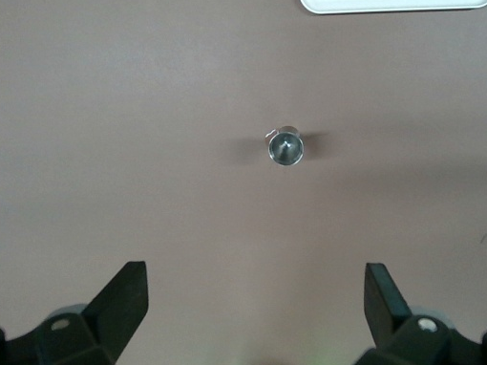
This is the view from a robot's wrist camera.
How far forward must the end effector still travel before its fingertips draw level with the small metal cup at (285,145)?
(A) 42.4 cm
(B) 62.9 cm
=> (A)
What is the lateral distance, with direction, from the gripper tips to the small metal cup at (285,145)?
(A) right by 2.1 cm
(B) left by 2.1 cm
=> (A)
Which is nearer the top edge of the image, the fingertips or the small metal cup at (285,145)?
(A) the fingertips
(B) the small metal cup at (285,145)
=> (B)
